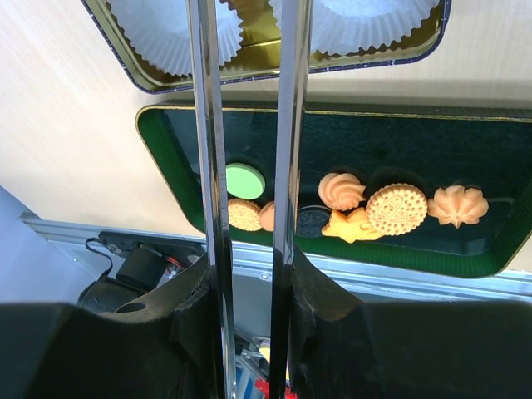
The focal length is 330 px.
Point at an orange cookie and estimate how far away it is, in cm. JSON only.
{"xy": [396, 208], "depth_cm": 26.5}
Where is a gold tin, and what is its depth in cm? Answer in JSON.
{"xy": [255, 61], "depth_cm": 18.9}
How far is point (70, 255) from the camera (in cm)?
68.8
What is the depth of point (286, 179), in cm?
8.1
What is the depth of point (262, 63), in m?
0.19
